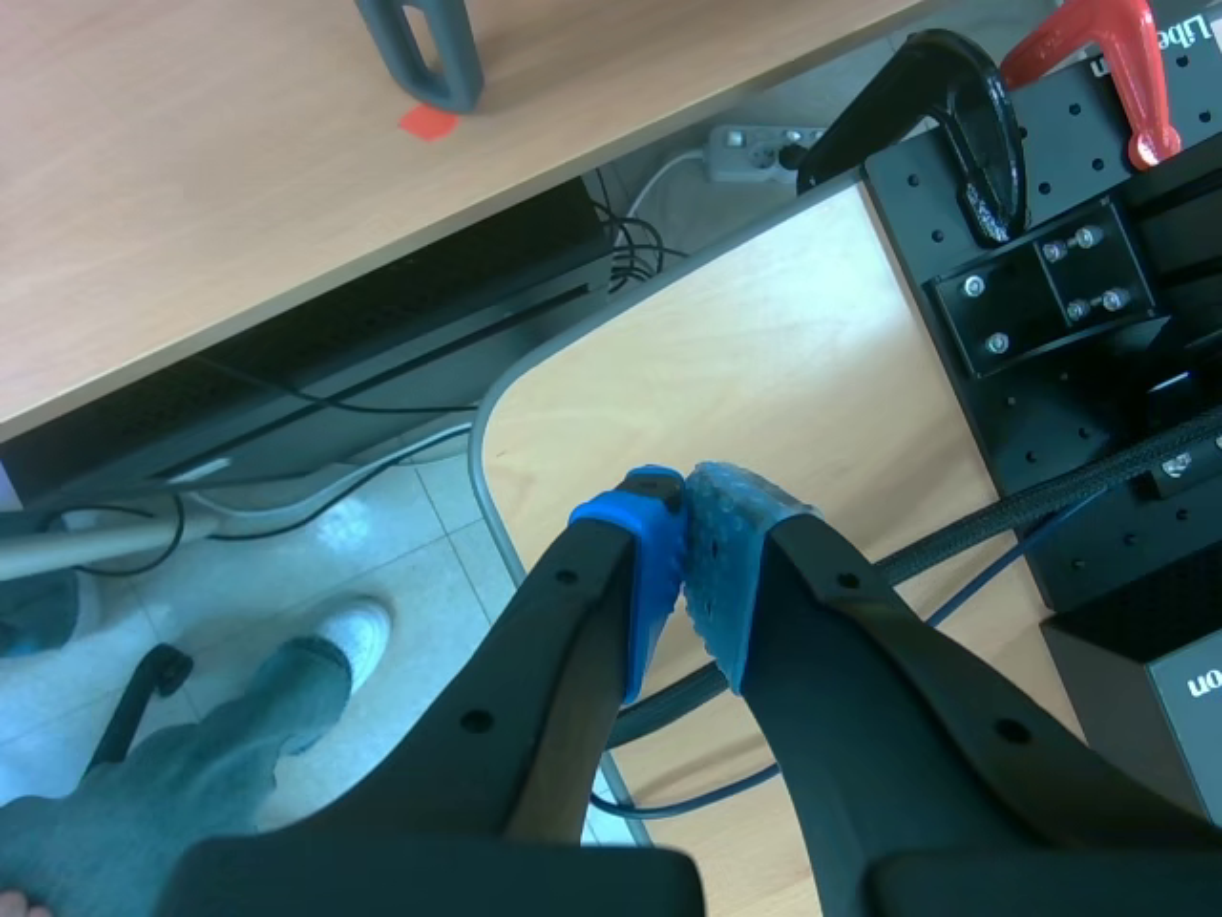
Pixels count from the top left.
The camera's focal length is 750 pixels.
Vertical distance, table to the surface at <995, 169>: 2.6cm.
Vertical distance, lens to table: 37.9cm.
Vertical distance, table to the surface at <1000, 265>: 2.0cm.
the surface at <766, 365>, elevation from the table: 0.0cm.
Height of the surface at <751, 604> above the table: 27.3cm.
